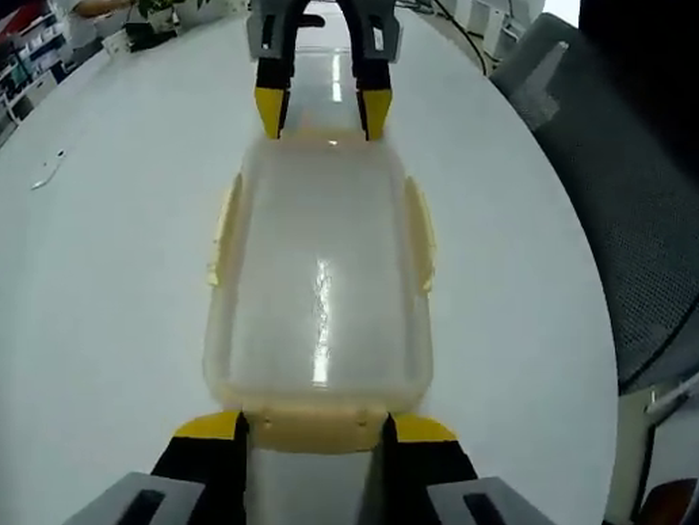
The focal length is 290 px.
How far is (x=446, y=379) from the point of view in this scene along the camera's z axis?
0.427 ft

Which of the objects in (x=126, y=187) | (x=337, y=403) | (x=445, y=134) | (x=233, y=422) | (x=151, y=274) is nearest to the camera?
(x=233, y=422)

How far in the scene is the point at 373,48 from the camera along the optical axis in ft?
0.490

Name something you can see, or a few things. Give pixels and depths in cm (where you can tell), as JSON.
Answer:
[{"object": "yellow latch", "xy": [317, 428], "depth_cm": 10.2}, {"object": "white table", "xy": [90, 273], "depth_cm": 13.9}, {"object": "clear plastic food container", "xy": [317, 292]}]

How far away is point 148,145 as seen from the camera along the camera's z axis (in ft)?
0.664

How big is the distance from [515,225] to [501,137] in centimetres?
11.9

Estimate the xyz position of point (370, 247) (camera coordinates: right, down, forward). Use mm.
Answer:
(11, -8, 154)

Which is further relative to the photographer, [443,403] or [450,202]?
[450,202]

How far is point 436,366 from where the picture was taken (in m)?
0.133

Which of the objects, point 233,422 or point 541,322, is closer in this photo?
point 233,422

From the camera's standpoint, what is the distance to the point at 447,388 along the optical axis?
12.8 centimetres

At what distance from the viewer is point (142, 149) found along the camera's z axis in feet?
0.654

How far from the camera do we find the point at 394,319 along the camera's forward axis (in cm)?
14.0

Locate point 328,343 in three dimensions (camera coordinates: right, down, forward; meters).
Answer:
(-0.009, 0.037, 0.127)

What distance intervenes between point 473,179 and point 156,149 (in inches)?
10.51

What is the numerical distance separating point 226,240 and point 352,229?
0.070 meters

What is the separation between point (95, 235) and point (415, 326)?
231 mm

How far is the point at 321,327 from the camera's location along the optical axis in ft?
0.428
